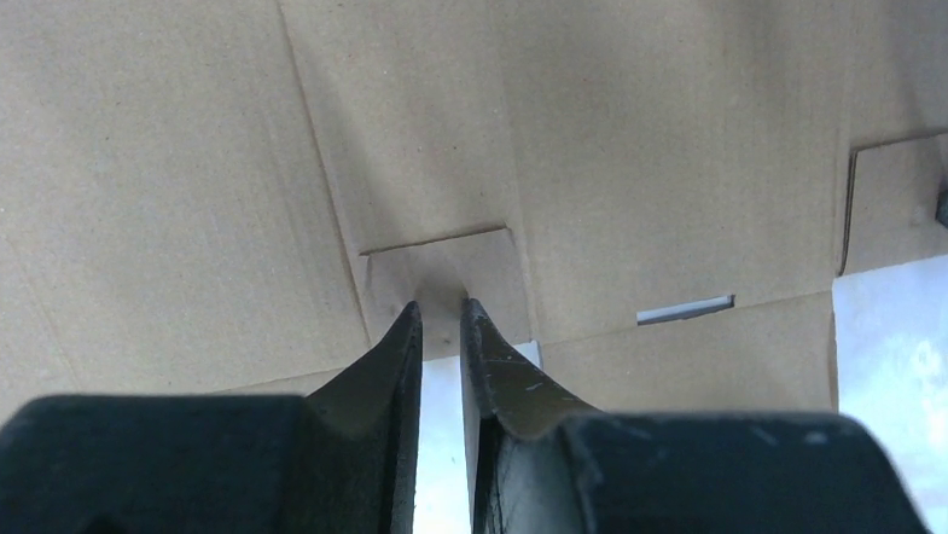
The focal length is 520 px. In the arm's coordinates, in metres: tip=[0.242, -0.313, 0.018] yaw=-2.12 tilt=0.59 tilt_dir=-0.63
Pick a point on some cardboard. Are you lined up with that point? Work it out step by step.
Cardboard: at (896, 234)
Spot straight below the gripper: (443, 306)
Gap right in the image ≈ 0.134 m
Gap up in the image ≈ 0.021 m
Image right, in the arm's axes = (cos(yaw), sin(yaw)) = (cos(-2.12), sin(-2.12)) = (-0.522, -0.853)
Image up, in the arm's axes = (-sin(yaw), cos(yaw)) = (0.853, -0.522)
Move = gap right * image right + gap up * image up = 0.134 * (-0.522, -0.853) + 0.021 * (0.853, -0.522) = (-0.052, -0.125) m
Target = tip + move = (0.242, -0.313) + (-0.052, -0.125) = (0.190, -0.438) m
Distance to move = sqrt((-0.052)^2 + (-0.125)^2) = 0.135 m
Lined up (within 0.02 m)? 0.135 >= 0.02, so no
